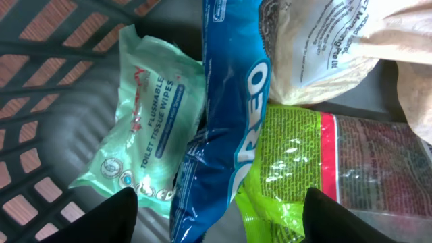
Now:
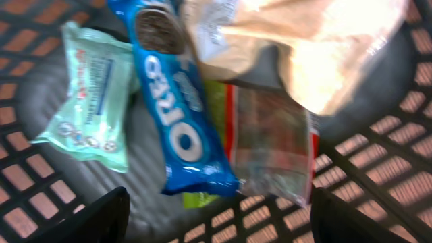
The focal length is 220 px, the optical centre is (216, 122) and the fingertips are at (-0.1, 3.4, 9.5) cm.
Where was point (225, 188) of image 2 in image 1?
out of view
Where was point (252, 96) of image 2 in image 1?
[355, 127]
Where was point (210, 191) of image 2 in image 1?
out of view
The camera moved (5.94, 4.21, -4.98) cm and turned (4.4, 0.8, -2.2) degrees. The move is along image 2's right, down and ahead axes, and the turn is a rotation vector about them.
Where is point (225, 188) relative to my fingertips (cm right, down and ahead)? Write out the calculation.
Same point in image 1: out of view, so can't triangulate
Depth by eye: about 16.9 cm
Right of the camera = (x - centre x) * depth / focal length = (225 - 216) * 16.9 / 220 = 0.7 cm
Down from the camera = (y - centre y) * depth / focal length = (188 - 122) * 16.9 / 220 = 5.1 cm
From the fingertips = (right, down, depth) - fingertips = (0.7, 5.1, 16.9) - (-0.1, 3.4, 9.5) = (0.8, 1.7, 7.4) cm
Between the fingers? no
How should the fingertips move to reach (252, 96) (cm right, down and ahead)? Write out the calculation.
Same point in image 1: (355, 127)
Lens distortion: small
Without the rotation = (355, 127) rotated by (-4.4, -0.8, 2.2) degrees = (351, 149)
Shift in x = 351 - 252 = 99 px
Pixels from centre = 351 - 216 = 135 px
Depth = (focal length * move right - pixels from centre * move ahead) / shift = (220 * 5.94 - 135 * (-4.98)) / 99 = (1306.8 - (-672.3)) / 99 = 1979.1 / 99 = 20.0 cm
Right of the camera = (x - centre x) * depth / focal length = (252 - 216) * 20.0 / 220 = 3.3 cm
Down from the camera = (y - centre y) * depth / focal length = (96 - 122) * 20.0 / 220 = -2.4 cm
From the fingertips = (right, down, depth) - fingertips = (3.3, -2.4, 20.0) - (-0.1, 3.4, 9.5) = (3.4, -5.8, 10.5) cm
Between the fingers? no
